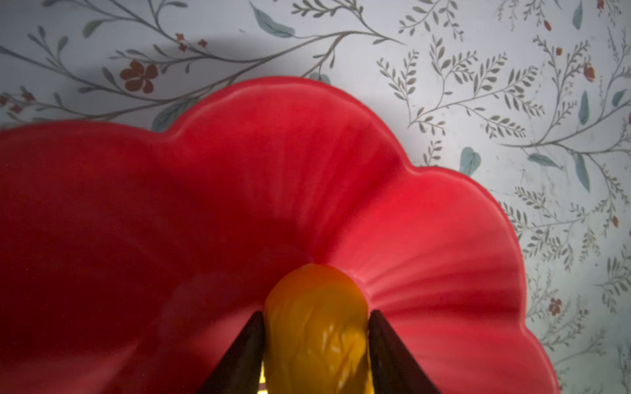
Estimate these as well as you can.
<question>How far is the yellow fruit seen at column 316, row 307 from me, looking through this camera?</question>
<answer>Looking through the camera, the yellow fruit is about 79 mm away.</answer>
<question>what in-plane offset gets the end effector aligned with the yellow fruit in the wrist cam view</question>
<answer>To line the gripper up with the yellow fruit, it should move 0 mm to the right and 19 mm up.</answer>
